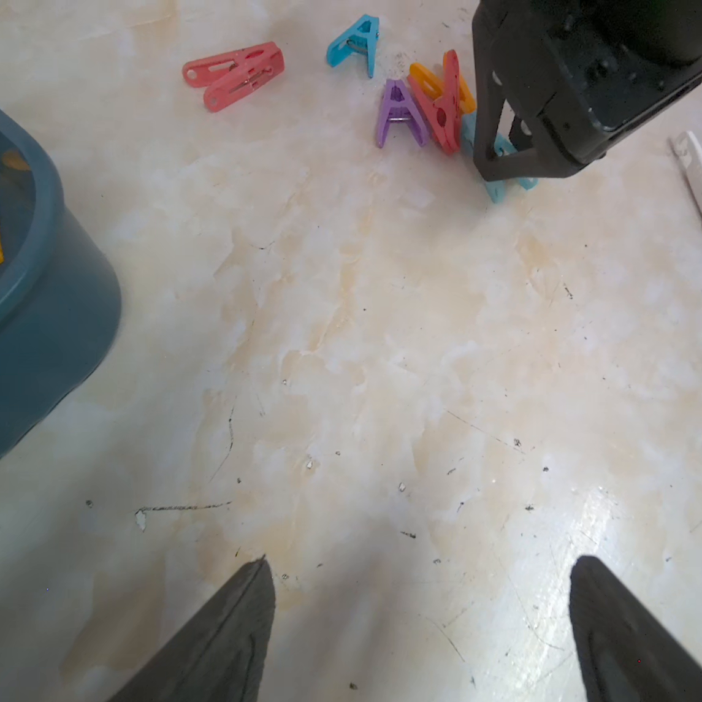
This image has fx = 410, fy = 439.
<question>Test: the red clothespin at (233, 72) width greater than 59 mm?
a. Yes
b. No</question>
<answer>b.</answer>
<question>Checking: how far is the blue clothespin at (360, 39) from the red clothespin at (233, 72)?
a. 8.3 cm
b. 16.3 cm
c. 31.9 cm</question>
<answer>a.</answer>
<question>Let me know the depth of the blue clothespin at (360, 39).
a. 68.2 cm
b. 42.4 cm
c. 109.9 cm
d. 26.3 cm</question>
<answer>d.</answer>
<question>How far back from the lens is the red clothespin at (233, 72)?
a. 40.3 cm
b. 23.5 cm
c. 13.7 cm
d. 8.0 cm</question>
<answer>b.</answer>
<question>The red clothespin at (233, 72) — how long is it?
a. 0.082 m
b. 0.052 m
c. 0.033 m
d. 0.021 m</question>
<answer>b.</answer>
